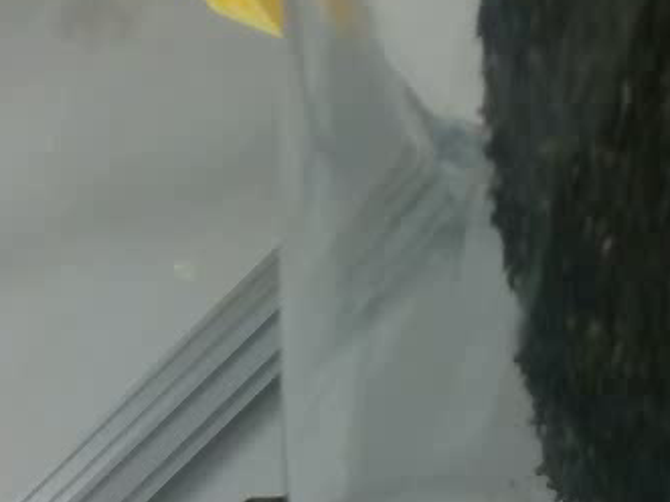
Q: Please tell me whether the point at <45, 462> or the point at <154, 426> is farther from the camera. Tell me briefly.
A: The point at <45, 462> is more distant.
Q: Which is the more faraway one, the point at <241, 173> or the point at <185, 409>? Tell me briefly.
A: The point at <241, 173> is the more distant one.
Q: Straight-line distance, the point at <225, 61> to the point at <146, 39>? Use mm. Tell me briefly.
A: Best guess: 193 mm.
Q: Tell me the distance between the point at <241, 173> and the point at <185, 409>. Use mm. Tell me briefly.
A: Approximately 351 mm.
Q: What's the range from the camera to the point at <225, 61>? Use mm. Tell me briefly.
A: Depth: 1391 mm.
Q: Now determine: the point at <146, 39> or the point at <102, 339>, which is farther from the camera? Tell me briefly.
A: The point at <146, 39> lies farther out.
Q: Can you measure the point at <102, 339> to the point at <45, 462>? Use mm. Tell me briefly.
A: My estimate is 140 mm.
